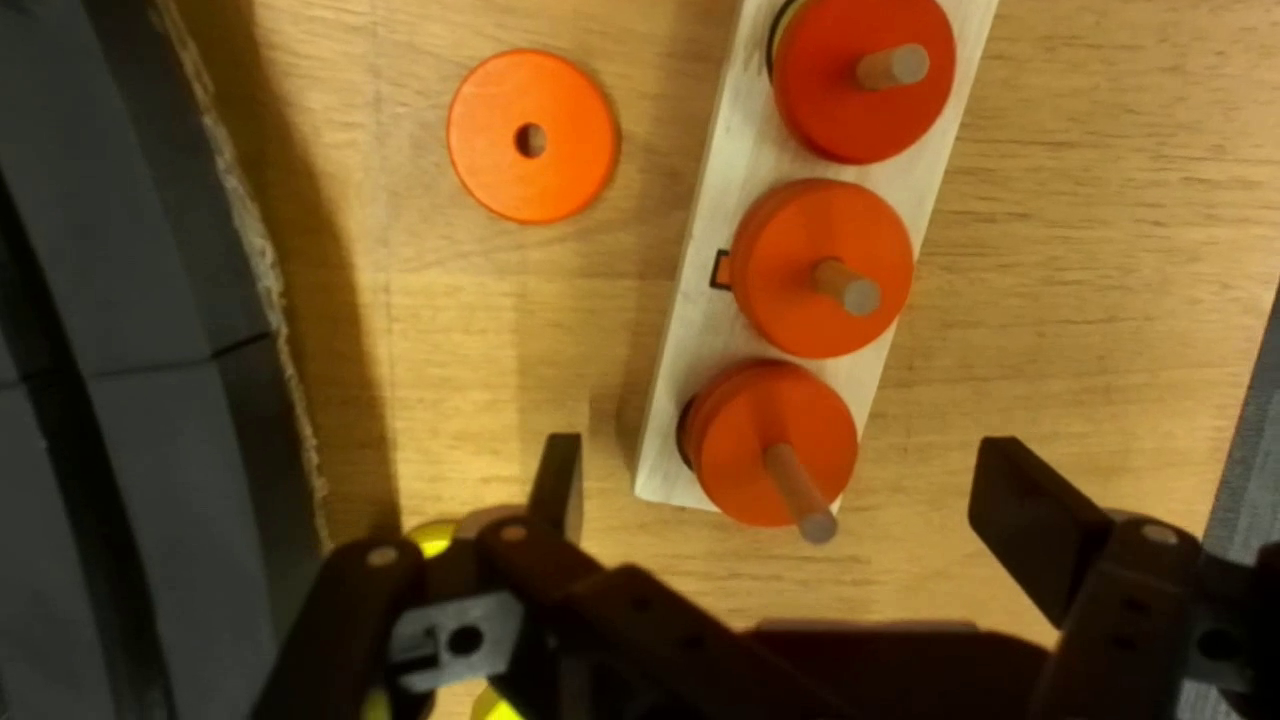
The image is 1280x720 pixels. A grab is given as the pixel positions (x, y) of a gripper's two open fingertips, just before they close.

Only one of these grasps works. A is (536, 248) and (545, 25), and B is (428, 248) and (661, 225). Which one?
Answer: A

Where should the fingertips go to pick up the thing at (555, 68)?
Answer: [[523, 267], [549, 3]]

